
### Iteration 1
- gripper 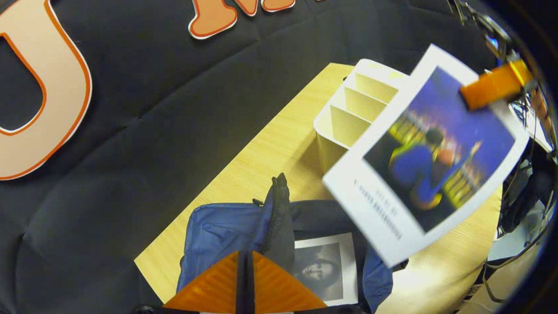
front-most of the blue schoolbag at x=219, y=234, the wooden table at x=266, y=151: the blue schoolbag

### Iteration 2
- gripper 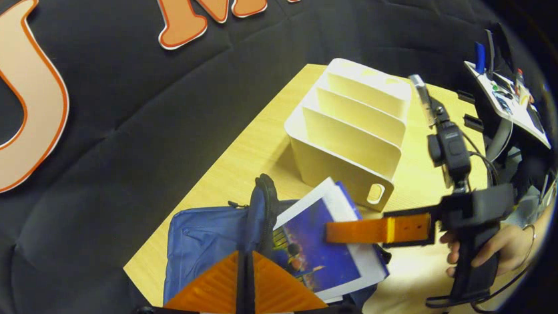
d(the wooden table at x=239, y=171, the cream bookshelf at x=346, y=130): 31.8 cm
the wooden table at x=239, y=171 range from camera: 59.1 cm
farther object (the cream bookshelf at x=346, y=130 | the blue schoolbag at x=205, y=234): the cream bookshelf
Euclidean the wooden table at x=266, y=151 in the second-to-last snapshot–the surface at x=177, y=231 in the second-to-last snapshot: 35.9 cm
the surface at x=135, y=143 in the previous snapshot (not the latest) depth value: 30.6 cm
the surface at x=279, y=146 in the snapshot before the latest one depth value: 63.4 cm
